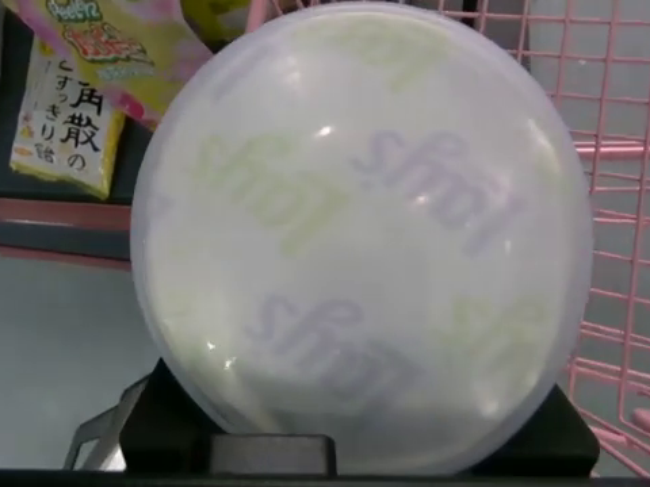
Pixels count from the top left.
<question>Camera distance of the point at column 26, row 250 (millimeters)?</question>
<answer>about 986 millimeters</answer>
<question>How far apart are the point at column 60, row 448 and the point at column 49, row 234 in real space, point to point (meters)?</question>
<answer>about 0.518 meters</answer>
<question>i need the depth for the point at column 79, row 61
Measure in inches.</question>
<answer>about 12.8 inches</answer>
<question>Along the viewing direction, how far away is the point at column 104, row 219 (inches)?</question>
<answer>about 18.0 inches</answer>
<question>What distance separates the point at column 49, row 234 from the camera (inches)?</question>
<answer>about 38.2 inches</answer>
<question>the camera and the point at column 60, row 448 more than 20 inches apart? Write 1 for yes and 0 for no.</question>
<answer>1</answer>
